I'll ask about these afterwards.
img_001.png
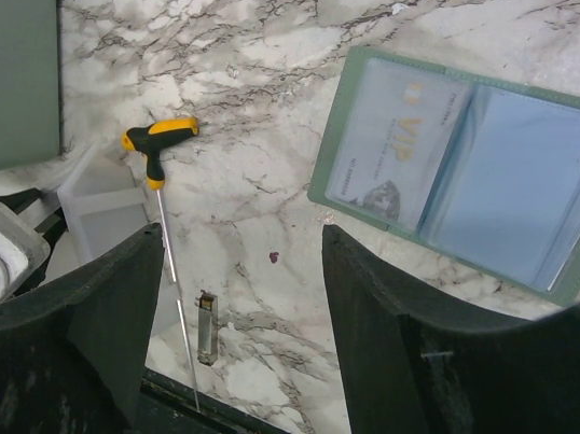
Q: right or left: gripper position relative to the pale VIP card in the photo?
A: Left.
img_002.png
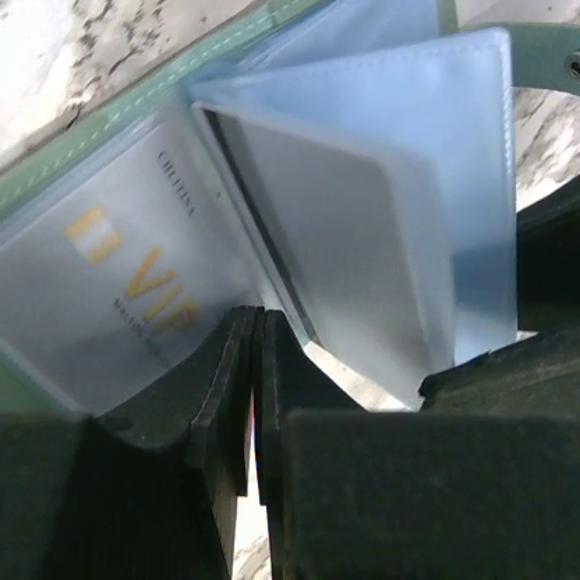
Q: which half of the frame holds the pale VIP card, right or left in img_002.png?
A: Left.
